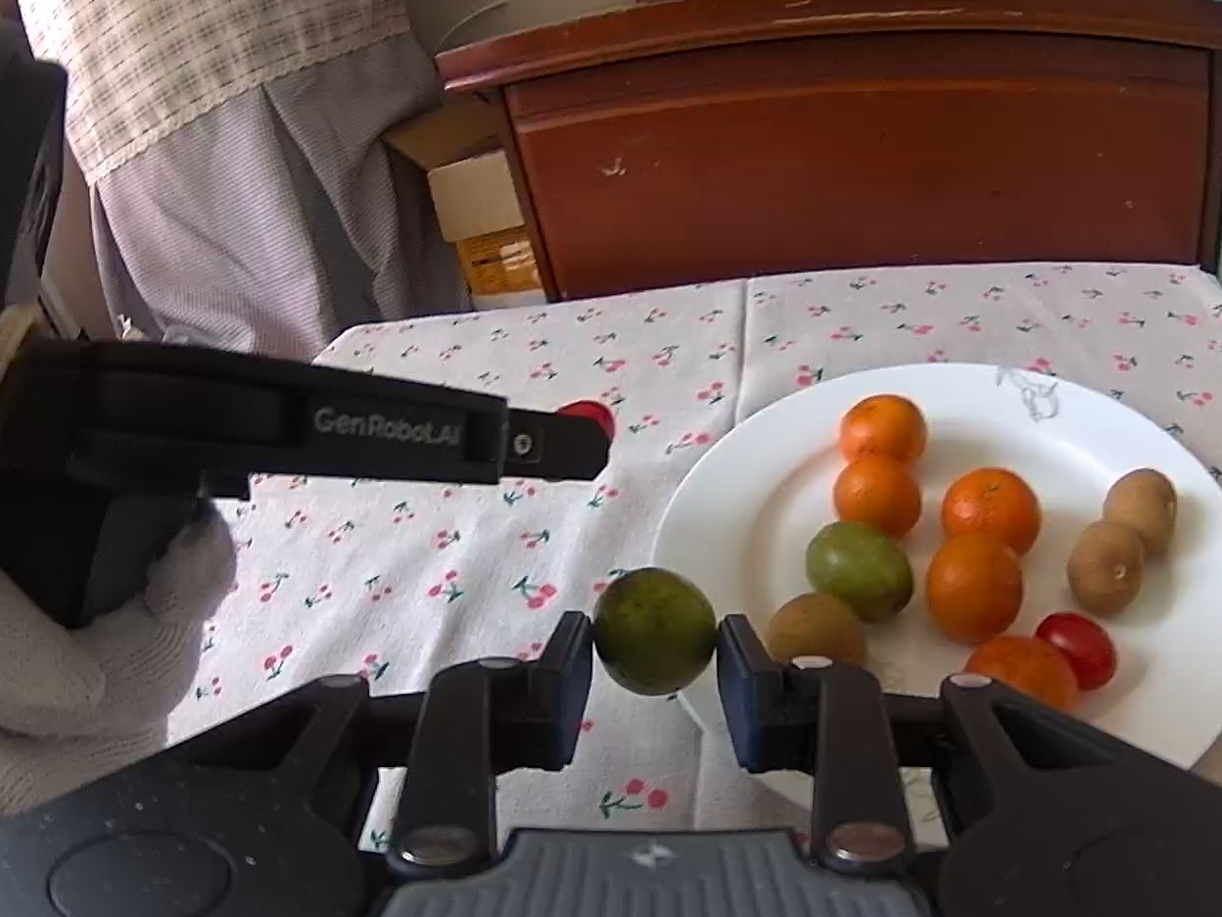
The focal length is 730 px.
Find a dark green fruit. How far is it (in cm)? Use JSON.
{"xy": [651, 615], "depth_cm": 13.6}
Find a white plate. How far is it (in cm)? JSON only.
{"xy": [744, 513], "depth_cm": 25.3}
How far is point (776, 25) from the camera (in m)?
0.33
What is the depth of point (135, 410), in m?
0.09
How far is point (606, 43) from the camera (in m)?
0.36
